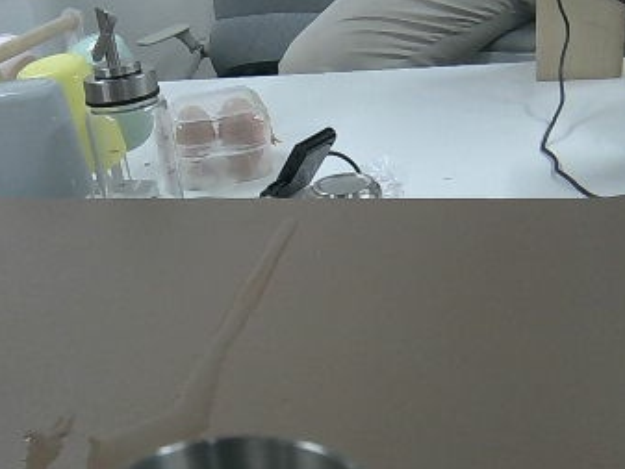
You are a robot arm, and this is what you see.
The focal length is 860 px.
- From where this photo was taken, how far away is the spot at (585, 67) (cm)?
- 102 centimetres
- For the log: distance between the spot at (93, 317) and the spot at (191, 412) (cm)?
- 10 centimetres
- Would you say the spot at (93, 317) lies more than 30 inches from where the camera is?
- no
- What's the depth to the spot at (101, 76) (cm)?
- 58 centimetres
